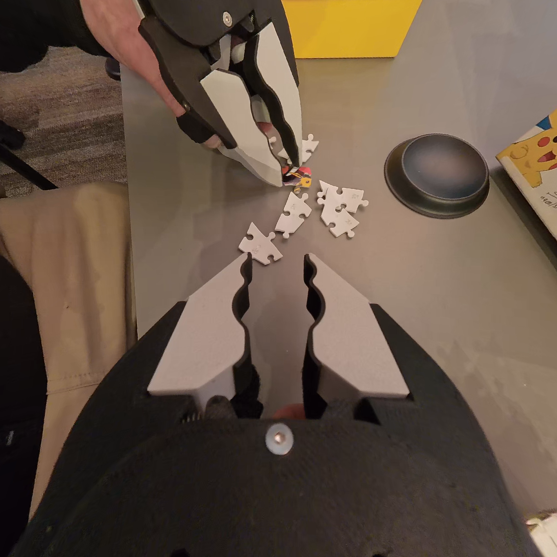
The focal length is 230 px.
**If you stretched a string from the beige cushion at (60, 271) straight to the yellow box at (346, 27), how long would it be in mm? Format: JSON**
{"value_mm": 355}

**Am I right that the surface at (219, 380) is closer to the camera than the surface at (357, 170), or not? Format: JSON**
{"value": true}

**Depth of the beige cushion at (60, 271) from the viewer in mm? Format: JSON**
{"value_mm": 187}

**Can you measure the printed puzzle box at (533, 168) to the surface at (219, 380) in mm? Format: JSON**
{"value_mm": 270}

